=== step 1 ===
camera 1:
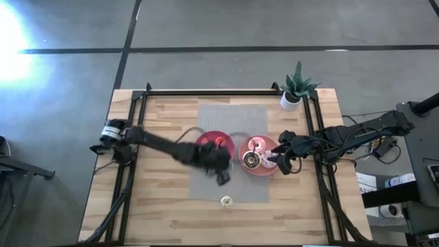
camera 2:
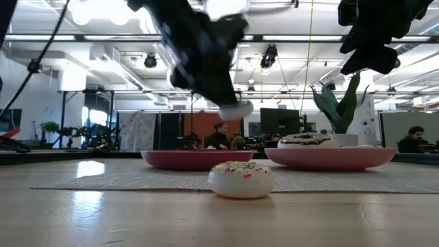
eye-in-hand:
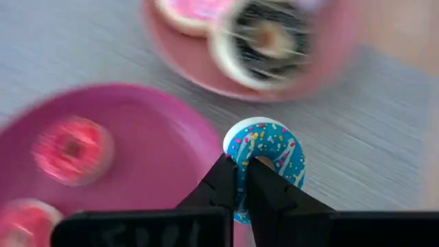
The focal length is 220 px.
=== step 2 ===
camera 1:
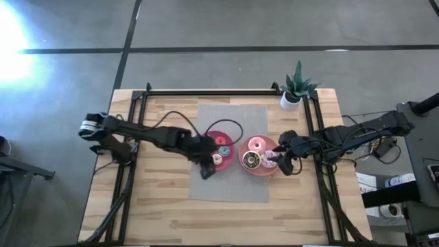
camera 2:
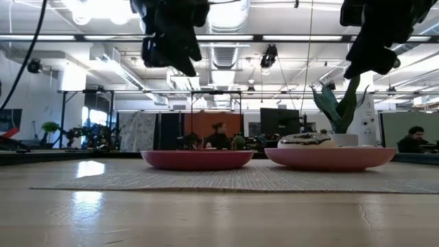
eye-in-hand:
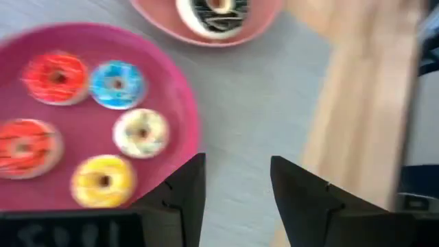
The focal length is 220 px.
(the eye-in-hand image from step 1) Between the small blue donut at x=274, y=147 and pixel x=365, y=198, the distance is 16.6 centimeters.
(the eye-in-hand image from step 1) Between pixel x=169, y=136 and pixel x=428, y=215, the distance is 17.9 centimeters.
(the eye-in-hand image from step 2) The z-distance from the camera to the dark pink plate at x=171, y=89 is 24.5 centimeters.
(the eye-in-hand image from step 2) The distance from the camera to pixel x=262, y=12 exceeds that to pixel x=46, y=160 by 10.6 centimeters.
